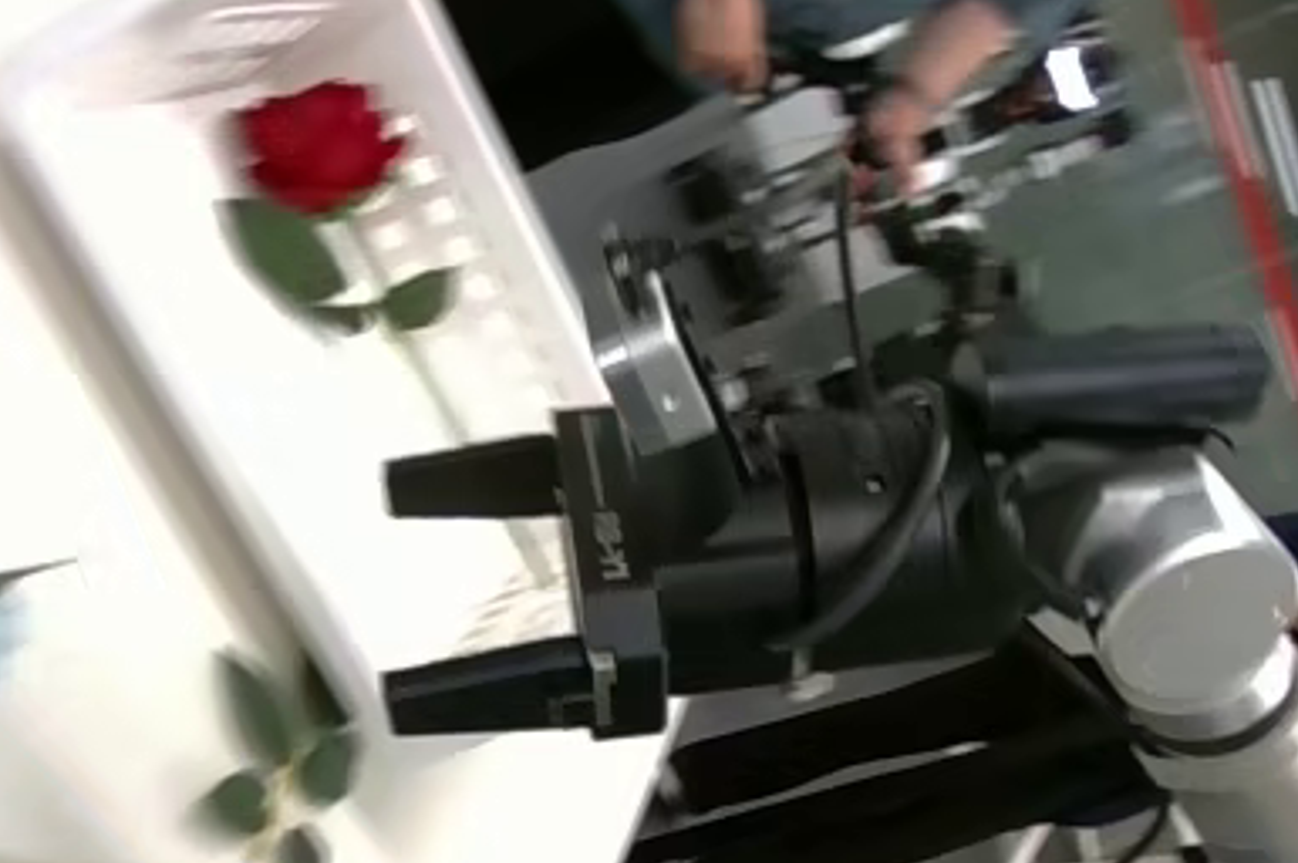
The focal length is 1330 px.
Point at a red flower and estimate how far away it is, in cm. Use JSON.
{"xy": [321, 146], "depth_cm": 69.2}
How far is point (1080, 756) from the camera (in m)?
1.926
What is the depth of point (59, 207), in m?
0.550
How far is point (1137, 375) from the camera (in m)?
0.400
